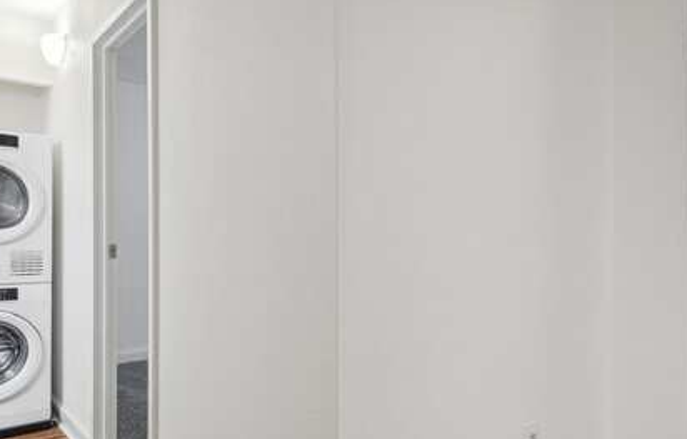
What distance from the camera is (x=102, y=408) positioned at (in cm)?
279

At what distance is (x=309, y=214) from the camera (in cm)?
136

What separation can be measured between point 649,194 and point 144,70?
168 inches

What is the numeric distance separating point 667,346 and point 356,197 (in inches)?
56.6

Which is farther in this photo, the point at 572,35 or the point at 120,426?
the point at 120,426

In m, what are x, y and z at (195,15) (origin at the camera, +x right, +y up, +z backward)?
(-0.48, 0.65, -1.90)

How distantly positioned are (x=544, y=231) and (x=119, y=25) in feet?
6.70

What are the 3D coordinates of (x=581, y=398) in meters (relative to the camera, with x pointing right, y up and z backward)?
(0.86, -0.64, -1.98)

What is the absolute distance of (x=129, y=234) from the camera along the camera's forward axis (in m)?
5.28

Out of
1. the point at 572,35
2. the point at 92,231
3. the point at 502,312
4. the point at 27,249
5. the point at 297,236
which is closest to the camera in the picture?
the point at 297,236

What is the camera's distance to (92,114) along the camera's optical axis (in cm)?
289

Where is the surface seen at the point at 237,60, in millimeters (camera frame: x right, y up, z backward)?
(-300, 448, -1662)

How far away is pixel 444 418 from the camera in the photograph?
4.85 feet

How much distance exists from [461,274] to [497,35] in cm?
72

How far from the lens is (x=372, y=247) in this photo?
4.42 feet

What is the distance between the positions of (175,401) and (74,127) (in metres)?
1.93

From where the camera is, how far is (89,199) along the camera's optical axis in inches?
115

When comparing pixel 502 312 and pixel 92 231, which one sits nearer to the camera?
pixel 502 312

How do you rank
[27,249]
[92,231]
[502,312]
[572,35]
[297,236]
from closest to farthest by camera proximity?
[297,236]
[502,312]
[572,35]
[92,231]
[27,249]

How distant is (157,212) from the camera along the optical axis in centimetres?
214

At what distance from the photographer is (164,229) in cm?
210

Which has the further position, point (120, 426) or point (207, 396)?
point (120, 426)

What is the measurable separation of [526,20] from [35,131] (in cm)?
347
